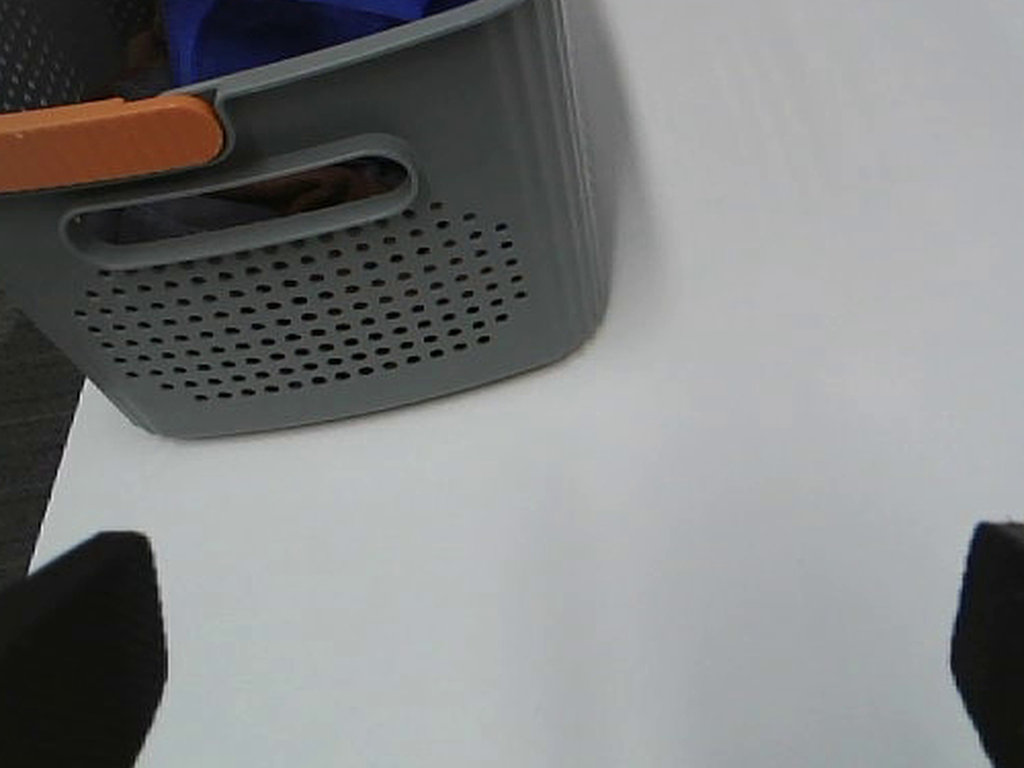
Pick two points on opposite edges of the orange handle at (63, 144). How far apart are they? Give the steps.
Real size ≈ 2.5 cm
Endpoints: (59, 107), (69, 186)
Size in pixels = √((69 − 59)² + (186 − 107)²) = 80 px
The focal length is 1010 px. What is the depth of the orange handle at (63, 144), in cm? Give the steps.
Depth = focal length × real size / size in pixels = 1010 × 2.5 / 80 = 31.6 cm
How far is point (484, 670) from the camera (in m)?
0.38
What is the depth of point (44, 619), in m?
0.09
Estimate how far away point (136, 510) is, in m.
0.45
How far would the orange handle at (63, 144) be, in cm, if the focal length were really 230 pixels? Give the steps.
Depth = focal length × real size / size in pixels = 230 × 2.5 / 80 = 7.2 cm
